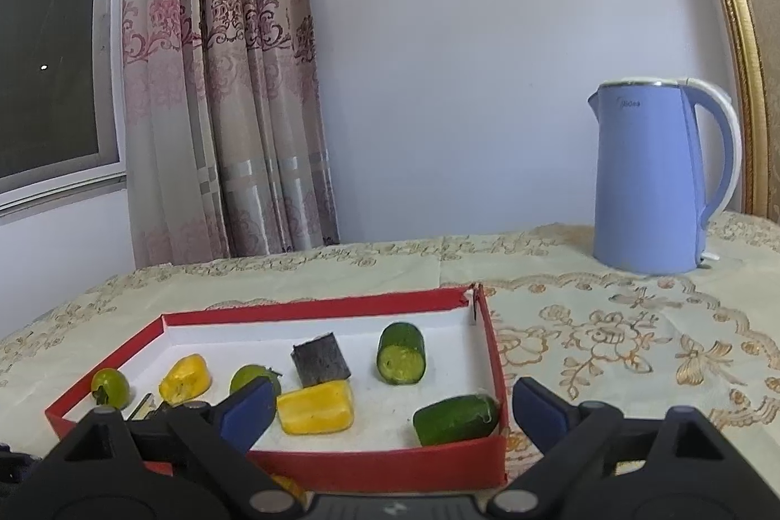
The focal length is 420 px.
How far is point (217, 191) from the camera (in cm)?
96.2
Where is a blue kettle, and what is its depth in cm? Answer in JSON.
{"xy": [653, 210], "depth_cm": 40.9}
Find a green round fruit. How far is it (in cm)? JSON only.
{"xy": [110, 389], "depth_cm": 26.5}
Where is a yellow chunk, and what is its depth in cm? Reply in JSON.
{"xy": [324, 406], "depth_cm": 23.8}
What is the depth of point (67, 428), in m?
0.210
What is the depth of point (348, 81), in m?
1.273
